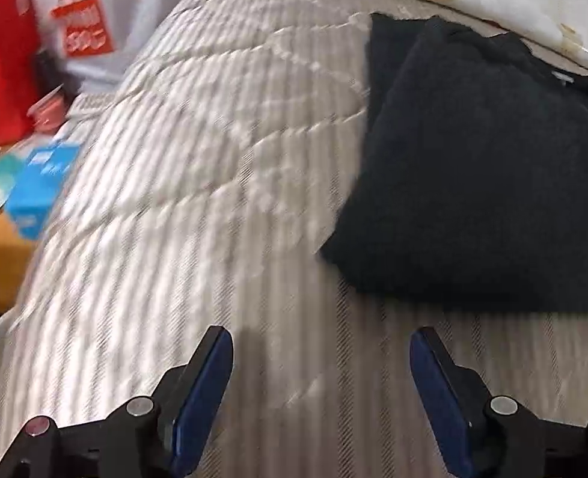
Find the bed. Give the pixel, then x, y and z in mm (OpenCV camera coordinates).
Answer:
[231,193], at (-31, -22, 176)

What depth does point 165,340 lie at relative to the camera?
5.15 inches

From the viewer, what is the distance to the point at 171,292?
0.143 metres

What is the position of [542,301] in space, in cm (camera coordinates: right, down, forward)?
(12.8, 3.3, 15.8)

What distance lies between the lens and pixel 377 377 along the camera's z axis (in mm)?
133

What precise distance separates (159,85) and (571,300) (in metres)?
0.287

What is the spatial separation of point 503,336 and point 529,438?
10.3cm

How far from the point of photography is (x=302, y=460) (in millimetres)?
113

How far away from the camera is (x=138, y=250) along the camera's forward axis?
15.1cm

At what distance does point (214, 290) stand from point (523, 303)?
0.484ft

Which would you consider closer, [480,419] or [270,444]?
[480,419]

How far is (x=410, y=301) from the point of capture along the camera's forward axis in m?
0.154

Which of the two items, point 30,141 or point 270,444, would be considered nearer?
point 270,444

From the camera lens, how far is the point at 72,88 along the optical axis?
431mm

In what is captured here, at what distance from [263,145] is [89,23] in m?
0.360

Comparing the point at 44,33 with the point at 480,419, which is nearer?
the point at 480,419

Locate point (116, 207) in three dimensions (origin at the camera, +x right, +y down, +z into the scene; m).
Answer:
(-0.086, -0.015, 0.162)

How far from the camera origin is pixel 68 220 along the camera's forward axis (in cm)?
15.5
